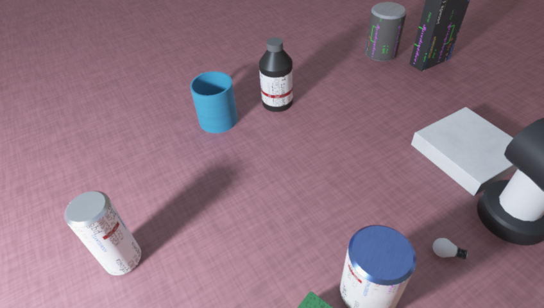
The camera's distance to the mug at x=215, y=106 comes out to 67.0 cm.
The photo places pixel x=372, y=24 at a depth of 80.7 cm.
Of the pair pixel x=532, y=231 and pixel x=392, y=47, the one farther out is pixel x=392, y=47.
